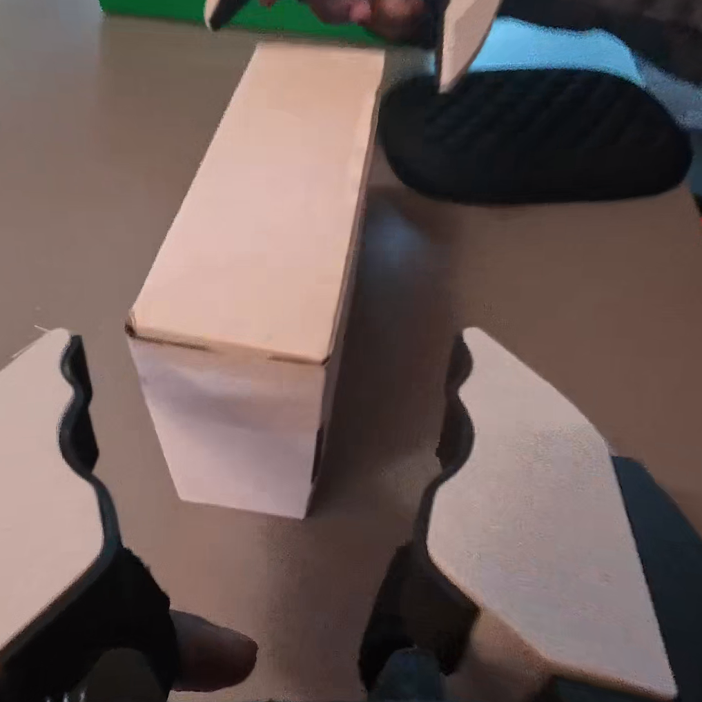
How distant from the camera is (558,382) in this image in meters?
0.272

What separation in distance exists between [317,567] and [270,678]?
0.040m

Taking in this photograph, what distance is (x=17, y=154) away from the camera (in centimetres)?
33.3

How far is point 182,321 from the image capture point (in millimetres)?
134

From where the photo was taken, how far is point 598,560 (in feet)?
0.248

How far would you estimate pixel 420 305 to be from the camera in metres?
0.292

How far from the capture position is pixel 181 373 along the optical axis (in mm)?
143

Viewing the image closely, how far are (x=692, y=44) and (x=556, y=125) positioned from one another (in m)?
0.101

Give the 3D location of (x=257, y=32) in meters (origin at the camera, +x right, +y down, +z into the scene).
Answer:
(-0.082, -0.259, 0.456)

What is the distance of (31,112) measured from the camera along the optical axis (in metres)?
0.362

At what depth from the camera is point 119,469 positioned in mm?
216

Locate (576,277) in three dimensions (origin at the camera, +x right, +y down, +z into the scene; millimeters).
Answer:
(114, -38, 317)

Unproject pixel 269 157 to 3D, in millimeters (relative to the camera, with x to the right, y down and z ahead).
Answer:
(-28, -62, 178)

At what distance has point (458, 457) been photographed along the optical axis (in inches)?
3.73
